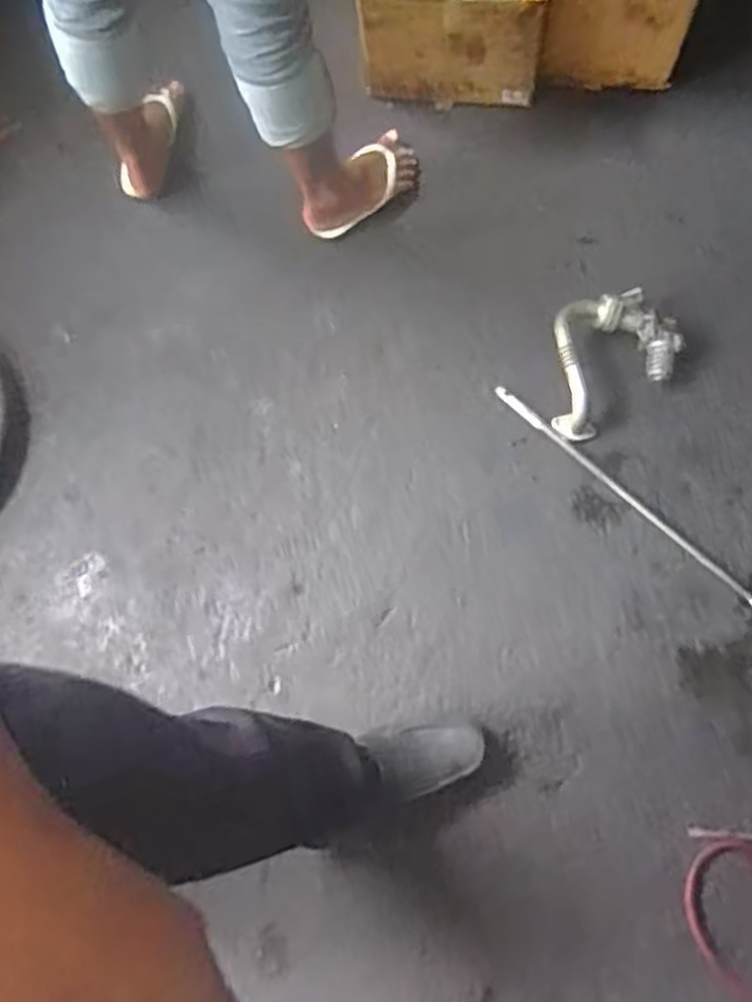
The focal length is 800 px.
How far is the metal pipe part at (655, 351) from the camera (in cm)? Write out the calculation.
Edge pixels: (590, 299), (590, 440)
Real size ~ 24.1 cm
Apparent size = 440 - 299 = 141 px
Depth = focal length * real size / apparent size = 800 * 24.1 / 141 = 136.7 cm
